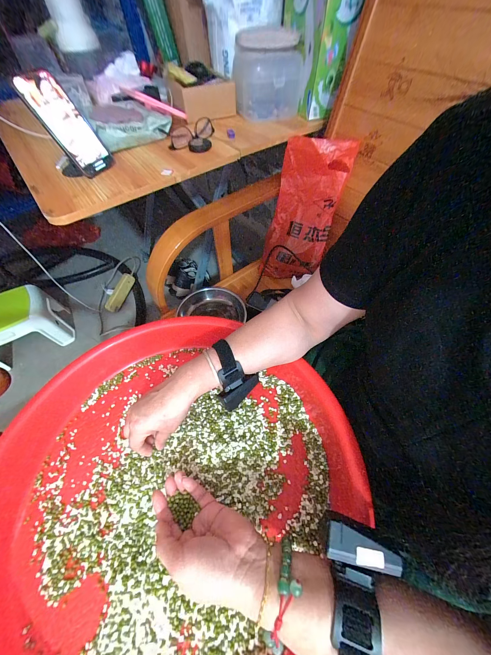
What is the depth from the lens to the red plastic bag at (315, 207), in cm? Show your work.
Edges: (325, 138), (290, 277)
True size across the line of sight ≈ 39.2 cm
Apparent size = √((325 - 290)² + (277 - 138)²) = 143 px
Focal length ≈ 240 px
Distance = focal length · true size / apparent size = 240 · 39.2 / 143 = 65.8 cm
